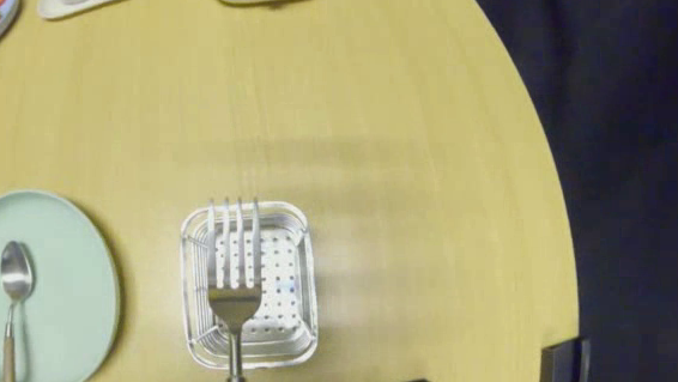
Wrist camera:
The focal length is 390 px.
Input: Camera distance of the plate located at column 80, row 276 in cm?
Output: 26.5 cm
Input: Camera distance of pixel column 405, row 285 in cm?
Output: 31.6 cm
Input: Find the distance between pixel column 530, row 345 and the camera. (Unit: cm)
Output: 31.9 cm
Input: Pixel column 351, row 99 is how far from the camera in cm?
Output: 36.0 cm
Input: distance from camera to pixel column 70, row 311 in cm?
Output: 25.5 cm
